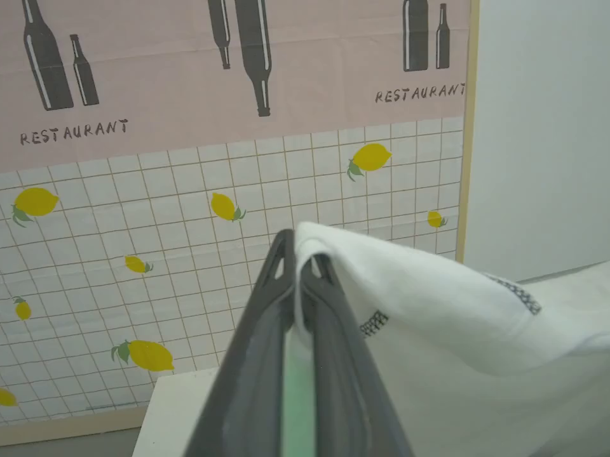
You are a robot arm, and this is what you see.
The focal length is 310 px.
more remote of point (372, 110) and the pink poster at (154, 76):
Point (372, 110).
more remote of point (110, 98) and point (182, 367):
Point (182, 367).
more remote of point (163, 339) and point (365, 37):
Point (163, 339).
more remote of point (94, 343) and point (316, 26):
Point (94, 343).
camera range to the white grid at (179, 191):
53.7 cm.
